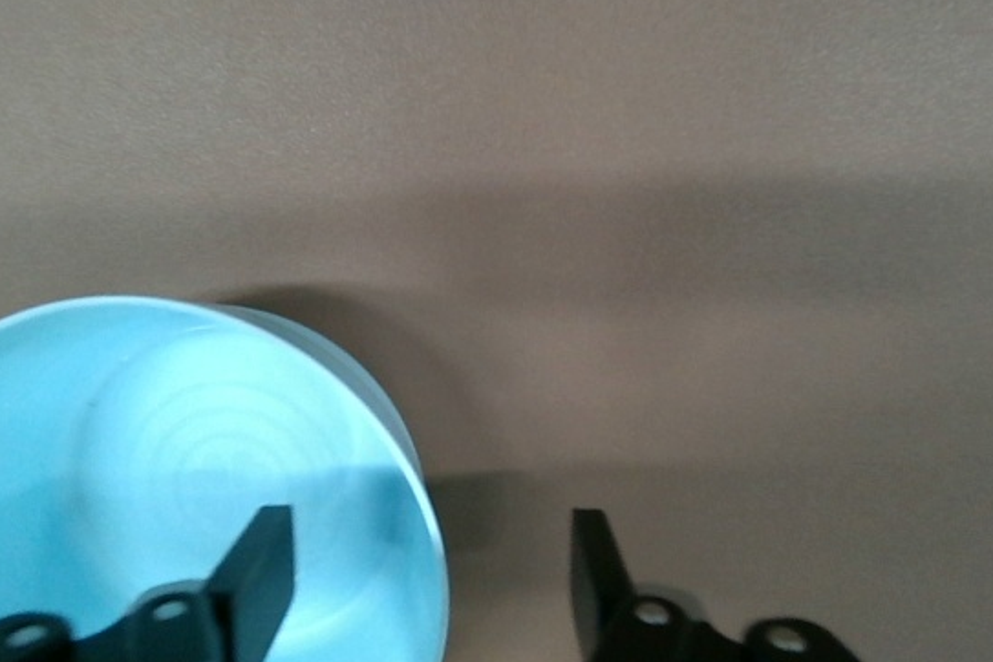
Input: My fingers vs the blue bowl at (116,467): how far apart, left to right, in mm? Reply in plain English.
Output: Taken left-right from the claw, the blue bowl at (116,467) is located 82 millimetres to the left.
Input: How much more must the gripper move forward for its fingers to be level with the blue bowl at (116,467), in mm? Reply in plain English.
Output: The fingertips would draw level with the blue bowl at (116,467) after a forward move of 17 millimetres.
